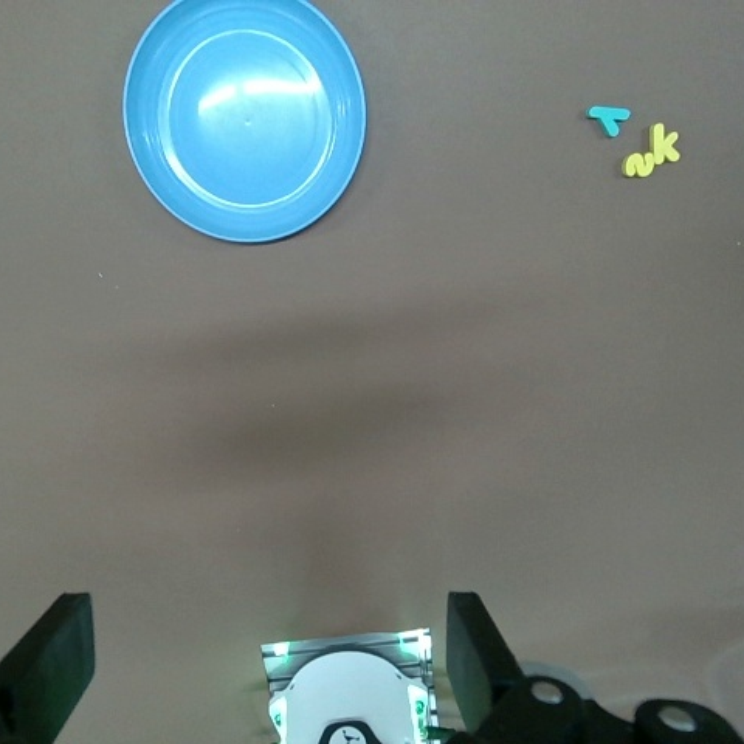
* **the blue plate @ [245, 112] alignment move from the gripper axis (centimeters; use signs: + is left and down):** 4.4, -25.5
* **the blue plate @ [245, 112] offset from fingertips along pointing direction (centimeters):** 36.0
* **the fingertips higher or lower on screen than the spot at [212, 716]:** higher
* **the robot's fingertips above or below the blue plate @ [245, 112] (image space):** below
